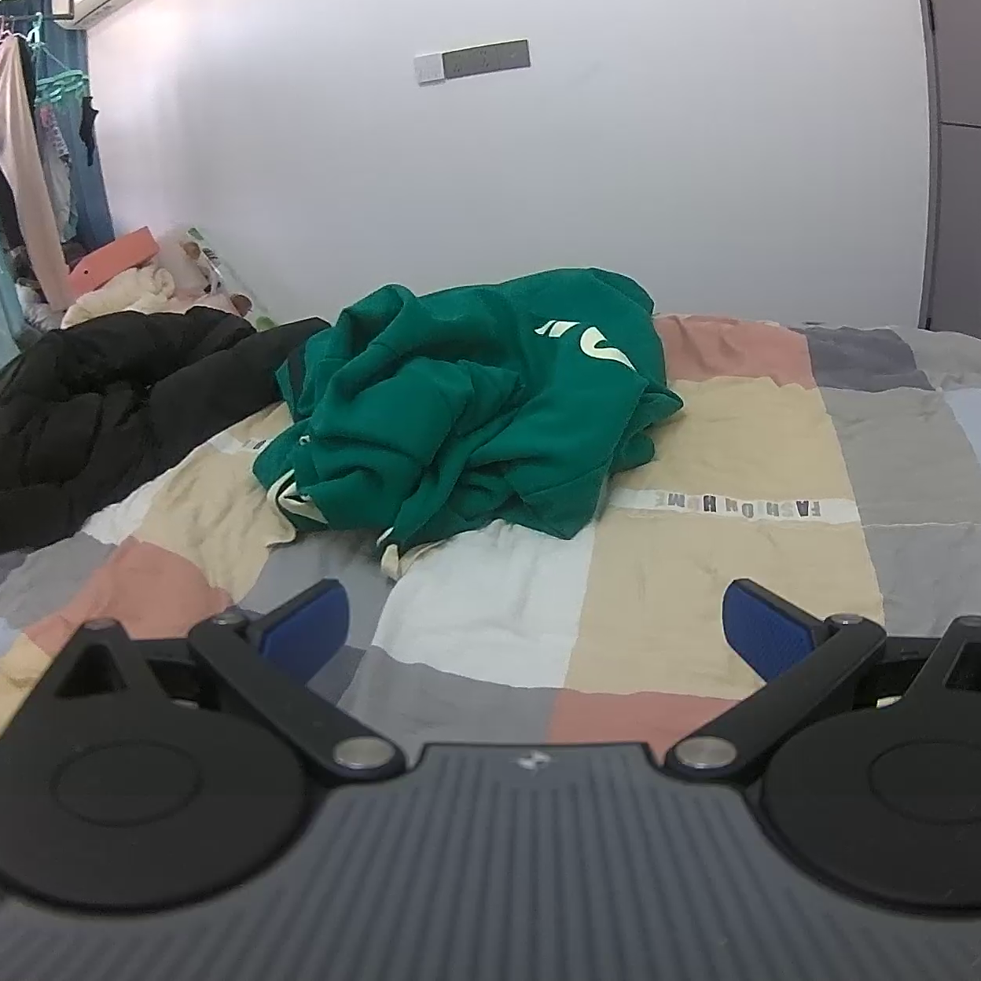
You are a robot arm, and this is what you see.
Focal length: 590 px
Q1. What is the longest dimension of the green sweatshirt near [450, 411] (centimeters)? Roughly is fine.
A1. Approx. 40 centimeters

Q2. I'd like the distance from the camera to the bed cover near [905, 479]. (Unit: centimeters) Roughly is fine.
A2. Approx. 48 centimeters

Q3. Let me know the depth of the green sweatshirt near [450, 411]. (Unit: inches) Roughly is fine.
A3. Approx. 19 inches

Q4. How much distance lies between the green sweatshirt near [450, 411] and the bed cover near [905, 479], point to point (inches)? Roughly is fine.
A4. Approx. 17 inches

